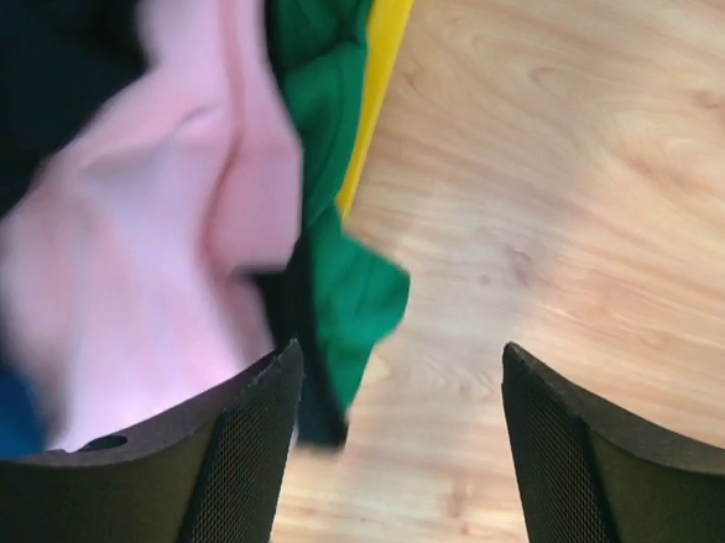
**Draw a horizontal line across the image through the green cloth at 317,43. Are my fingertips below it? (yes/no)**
Yes.

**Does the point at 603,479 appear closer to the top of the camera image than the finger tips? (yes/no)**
No.

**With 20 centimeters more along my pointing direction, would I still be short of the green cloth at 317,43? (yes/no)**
No.

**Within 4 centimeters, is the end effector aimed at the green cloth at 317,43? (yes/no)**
No.

